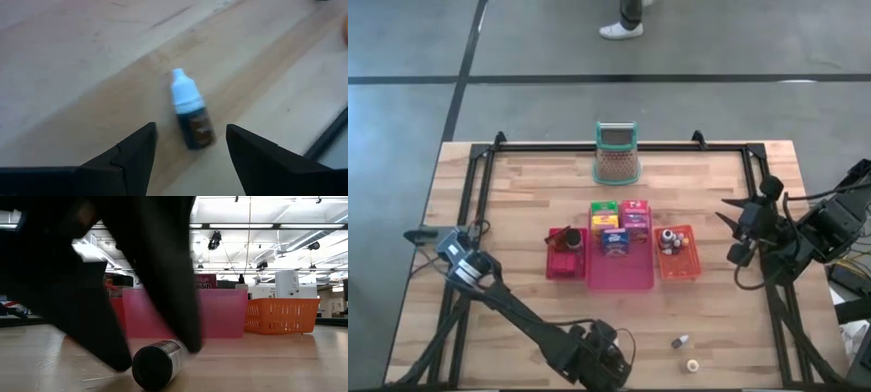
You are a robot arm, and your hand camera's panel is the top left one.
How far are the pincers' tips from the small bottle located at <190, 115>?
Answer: 1.5 cm.
